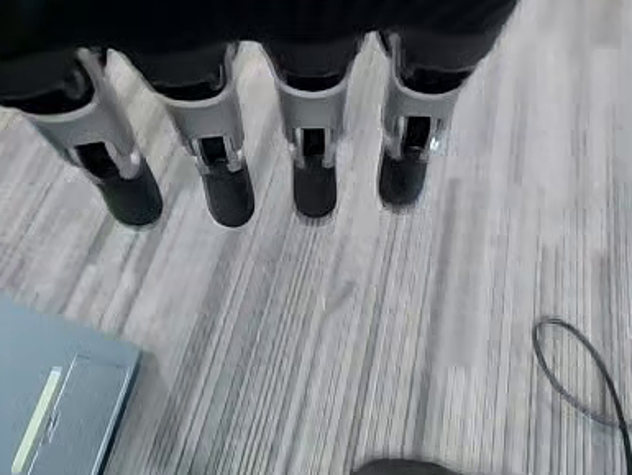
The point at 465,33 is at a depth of 8.0 centimeters.
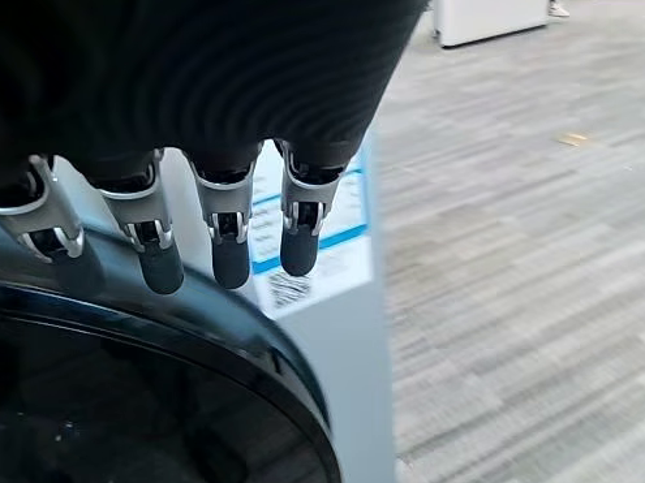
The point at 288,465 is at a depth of 13.6 centimeters.
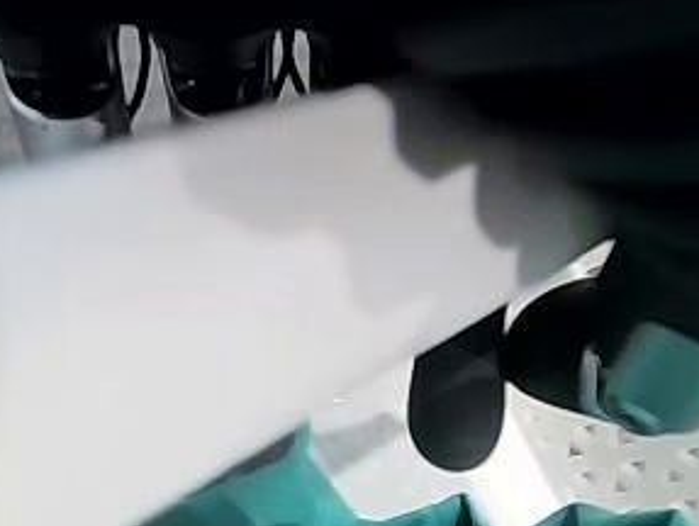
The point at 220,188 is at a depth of 6.9 centimeters.
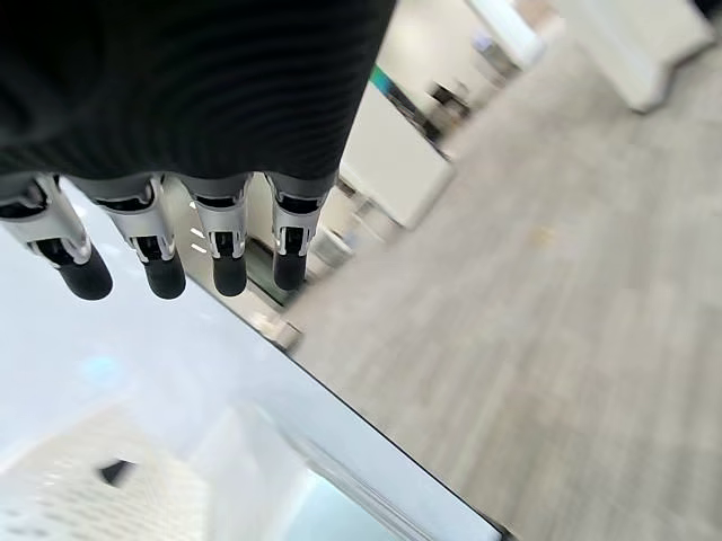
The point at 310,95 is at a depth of 5.5 centimeters.
